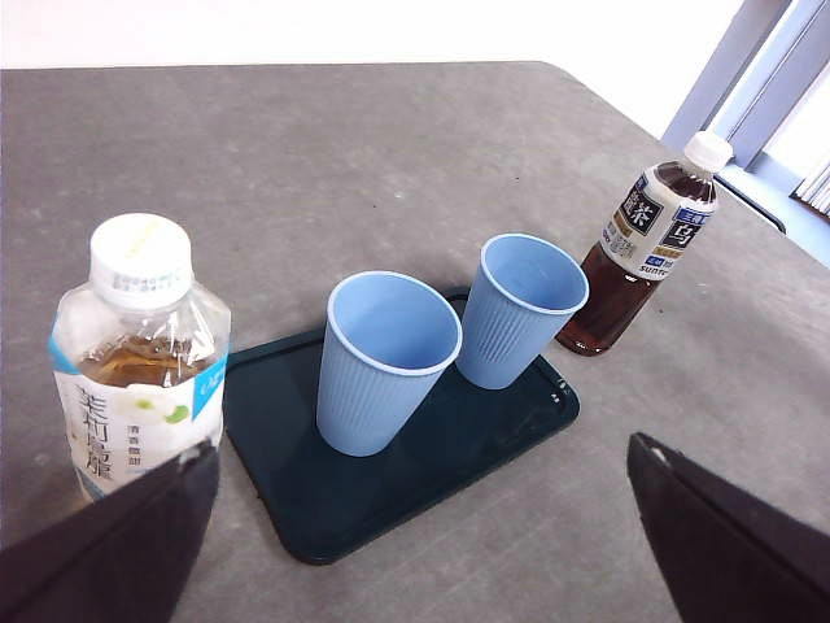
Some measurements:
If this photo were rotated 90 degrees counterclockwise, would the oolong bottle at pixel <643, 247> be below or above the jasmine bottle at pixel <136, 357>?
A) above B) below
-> A
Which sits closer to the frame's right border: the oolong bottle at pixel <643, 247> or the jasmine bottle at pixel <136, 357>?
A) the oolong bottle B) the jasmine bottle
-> A
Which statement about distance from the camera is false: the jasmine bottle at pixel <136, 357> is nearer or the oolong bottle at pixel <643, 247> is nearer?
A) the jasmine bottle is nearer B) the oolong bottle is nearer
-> B
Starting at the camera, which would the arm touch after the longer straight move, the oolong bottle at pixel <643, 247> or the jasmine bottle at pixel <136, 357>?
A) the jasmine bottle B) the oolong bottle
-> B
